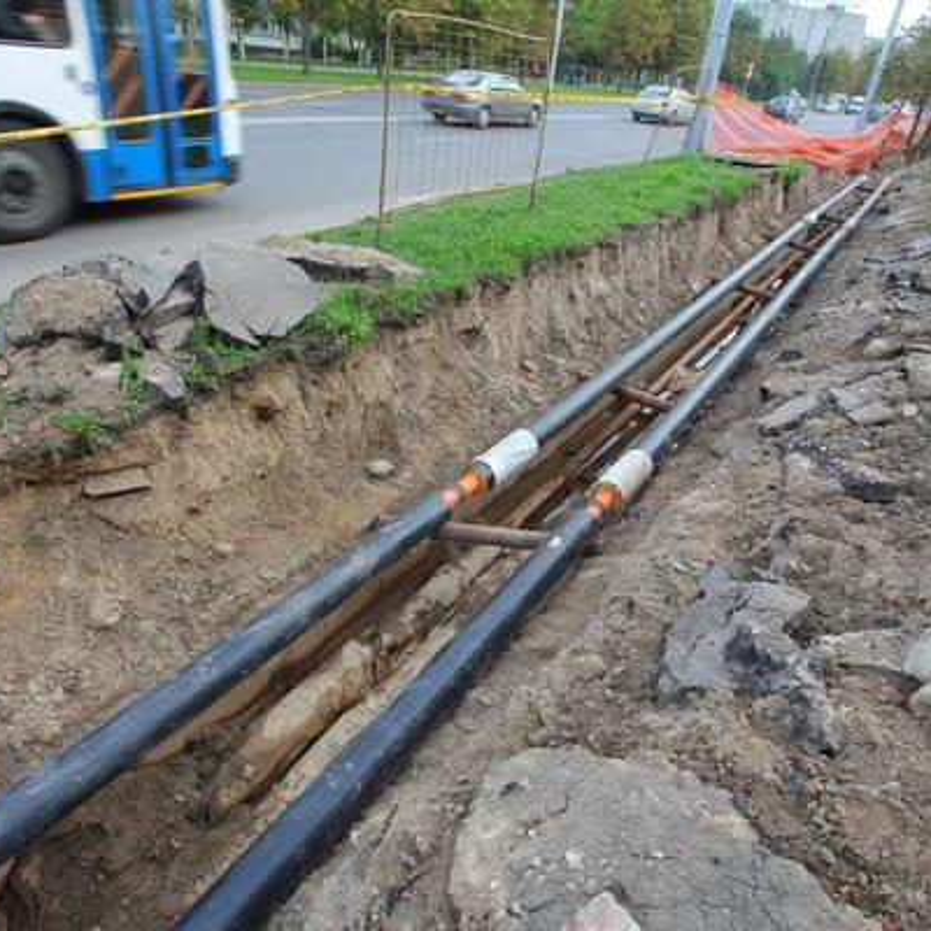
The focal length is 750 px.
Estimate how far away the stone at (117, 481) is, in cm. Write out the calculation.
Edges: (81, 490), (149, 477)
True size ≈ 37.2 cm
Apparent size = √((149 − 81)² + (490 − 477)²) = 69 px
Distance from the camera = focal length × true size ÷ apparent size = 750 × 37.2 ÷ 69 = 404.3 cm
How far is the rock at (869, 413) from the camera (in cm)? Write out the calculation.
Edges: (847, 417), (897, 411)
True size ≈ 35.2 cm
Apparent size = √((897 − 847)² + (417 − 411)²) = 50 px
Distance from the camera = focal length × true size ÷ apparent size = 750 × 35.2 ÷ 50 = 528.0 cm
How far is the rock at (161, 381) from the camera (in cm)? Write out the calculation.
Edges: (139, 360), (186, 395)
True size ≈ 33.2 cm
Apparent size = √((186 − 139)² + (395 − 360)²) = 59 px
Distance from the camera = focal length × true size ÷ apparent size = 750 × 33.2 ÷ 59 = 422.0 cm
